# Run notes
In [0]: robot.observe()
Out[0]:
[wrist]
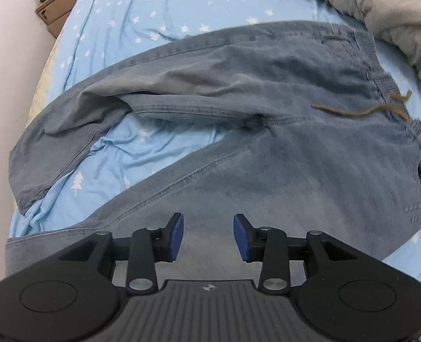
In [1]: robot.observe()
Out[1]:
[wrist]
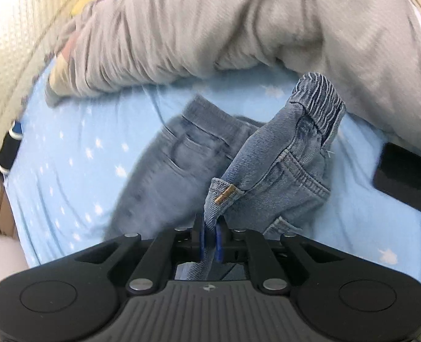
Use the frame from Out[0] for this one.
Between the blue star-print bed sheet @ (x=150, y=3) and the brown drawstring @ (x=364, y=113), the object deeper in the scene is the blue star-print bed sheet.
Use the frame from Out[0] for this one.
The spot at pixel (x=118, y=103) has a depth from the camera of 38.0 cm.
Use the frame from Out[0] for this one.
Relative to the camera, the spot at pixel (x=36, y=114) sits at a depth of 48.3 cm.
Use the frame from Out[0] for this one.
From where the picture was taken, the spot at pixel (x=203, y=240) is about 28.6 cm away.
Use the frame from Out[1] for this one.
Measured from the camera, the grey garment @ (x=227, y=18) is 22.2 cm away.
